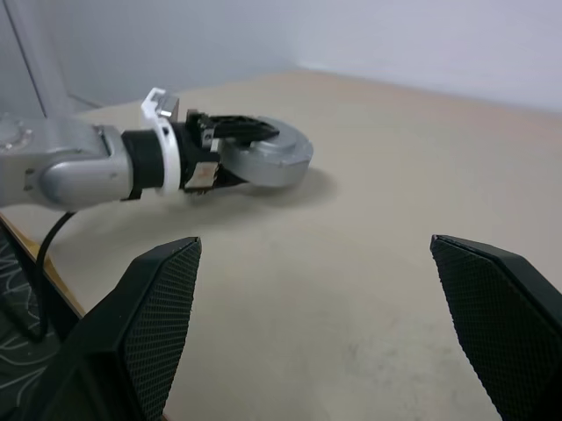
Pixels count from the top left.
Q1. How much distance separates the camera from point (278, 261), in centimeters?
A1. Roughly 27.2 cm.

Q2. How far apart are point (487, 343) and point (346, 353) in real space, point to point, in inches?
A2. They're about 5.5 in apart.

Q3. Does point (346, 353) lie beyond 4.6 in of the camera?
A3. yes

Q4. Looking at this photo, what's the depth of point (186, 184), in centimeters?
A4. 29.0 cm from the camera.

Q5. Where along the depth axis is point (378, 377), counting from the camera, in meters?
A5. The camera is 0.193 m from point (378, 377).

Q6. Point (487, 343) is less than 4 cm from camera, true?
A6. no

